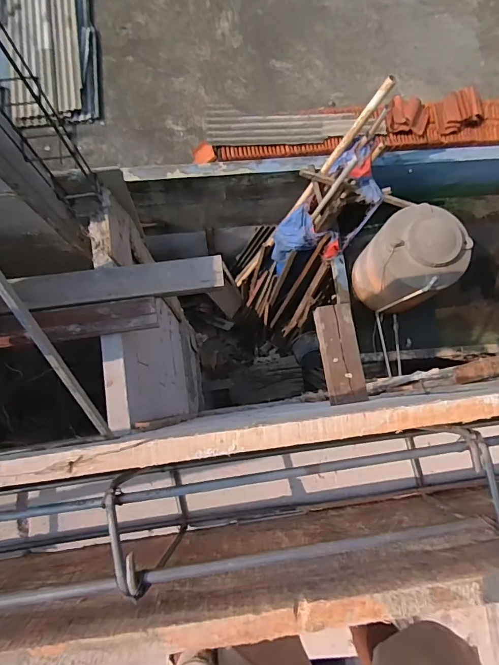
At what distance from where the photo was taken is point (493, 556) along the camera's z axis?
269 mm

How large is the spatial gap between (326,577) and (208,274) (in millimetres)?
1235

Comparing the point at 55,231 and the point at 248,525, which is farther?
the point at 55,231

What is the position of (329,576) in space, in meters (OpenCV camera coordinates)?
(0.054, 0.166, 0.272)

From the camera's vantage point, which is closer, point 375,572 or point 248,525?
point 375,572

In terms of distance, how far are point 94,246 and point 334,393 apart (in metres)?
1.050

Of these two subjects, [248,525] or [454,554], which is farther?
[248,525]

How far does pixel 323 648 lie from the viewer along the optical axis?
1.223 meters

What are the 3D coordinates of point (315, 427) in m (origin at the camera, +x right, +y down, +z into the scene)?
(0.044, 0.063, 0.267)

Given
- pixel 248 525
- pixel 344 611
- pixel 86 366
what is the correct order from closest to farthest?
pixel 344 611 → pixel 248 525 → pixel 86 366

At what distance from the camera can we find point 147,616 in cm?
25.4

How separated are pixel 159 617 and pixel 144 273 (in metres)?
1.302

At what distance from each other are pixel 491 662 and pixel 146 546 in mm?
1745

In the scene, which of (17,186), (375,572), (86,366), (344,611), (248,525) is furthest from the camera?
(86,366)

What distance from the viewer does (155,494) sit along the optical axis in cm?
26.5

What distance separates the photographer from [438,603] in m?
0.245

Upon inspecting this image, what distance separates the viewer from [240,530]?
377mm

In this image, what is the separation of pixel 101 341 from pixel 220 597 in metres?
1.291

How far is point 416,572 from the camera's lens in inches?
10.29

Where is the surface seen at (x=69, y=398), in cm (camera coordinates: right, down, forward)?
(-47.4, 17.4, 105.4)

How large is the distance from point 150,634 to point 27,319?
0.822m

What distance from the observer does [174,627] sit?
9.40 inches

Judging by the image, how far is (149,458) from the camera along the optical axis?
10.20 inches
